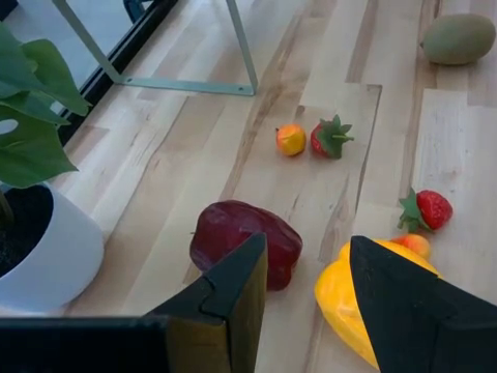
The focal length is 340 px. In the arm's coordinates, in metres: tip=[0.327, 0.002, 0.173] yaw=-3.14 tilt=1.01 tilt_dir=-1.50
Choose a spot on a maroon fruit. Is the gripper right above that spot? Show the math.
Maroon fruit: pixel (229, 229)
Where the gripper would land: (320, 355)
Offset right in the image ≈ -0.058 m
Offset up in the image ≈ 0.071 m
Image right, in the arm's axes = (cos(yaw), sin(yaw)) = (cos(-3.14), sin(-3.14)) = (-1.000, -0.002)
Image up, in the arm's axes = (-sin(yaw), cos(yaw)) = (0.002, -1.000)
Move = offset right · image right + offset up · image up = -0.058 · (-1.000, -0.002) + 0.071 · (0.002, -1.000) = (0.058, -0.071) m
Goal = tip + move = (0.327, 0.002) + (0.058, -0.071) = (0.385, -0.069) m
Length of the move = √(0.058² + (-0.071)²) = 0.092 m
Lined up (within 0.02 m)? 0.092 ≥ 0.02, so no
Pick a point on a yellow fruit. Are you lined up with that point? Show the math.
Yellow fruit: pixel (339, 293)
Where the gripper would land: (320, 355)
Offset right in the image ≈ 0.014 m
Offset up in the image ≈ 0.022 m
Image right, in the arm's axes = (cos(yaw), sin(yaw)) = (cos(-3.14), sin(-3.14)) = (-1.000, -0.002)
Image up, in the arm's axes = (-sin(yaw), cos(yaw)) = (0.002, -1.000)
Move = offset right · image right + offset up · image up = 0.014 · (-1.000, -0.002) + 0.022 · (0.002, -1.000) = (-0.014, -0.022) m
Goal = tip + move = (0.327, 0.002) + (-0.014, -0.022) = (0.313, -0.020) m
Length of the move = √((-0.014)² + (-0.022)²) = 0.026 m
Lined up (within 0.02 m)? 0.026 ≥ 0.02, so no
